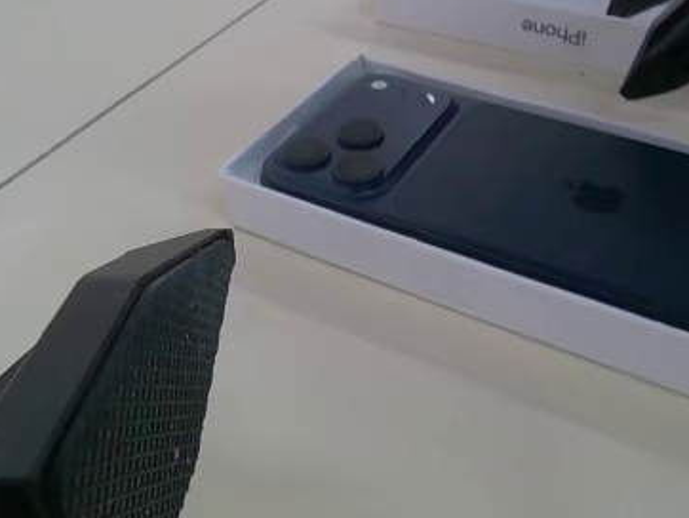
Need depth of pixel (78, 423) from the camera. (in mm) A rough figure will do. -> 65 millimetres
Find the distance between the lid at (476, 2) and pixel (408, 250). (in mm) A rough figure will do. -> 162 millimetres
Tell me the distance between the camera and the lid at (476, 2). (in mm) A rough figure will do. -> 317 millimetres
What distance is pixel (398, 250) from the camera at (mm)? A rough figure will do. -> 208 millimetres
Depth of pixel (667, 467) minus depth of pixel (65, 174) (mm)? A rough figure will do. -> -103 millimetres
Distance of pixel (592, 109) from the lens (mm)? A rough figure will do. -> 286 millimetres
